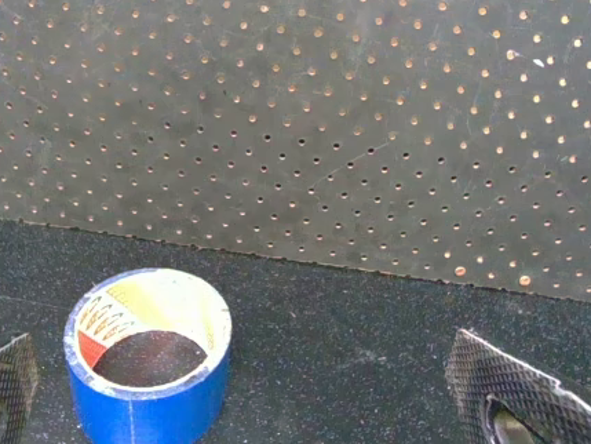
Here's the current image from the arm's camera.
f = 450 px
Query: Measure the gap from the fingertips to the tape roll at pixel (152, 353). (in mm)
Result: 211 mm
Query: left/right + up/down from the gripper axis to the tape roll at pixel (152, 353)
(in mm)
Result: left 62 mm, then down 150 mm
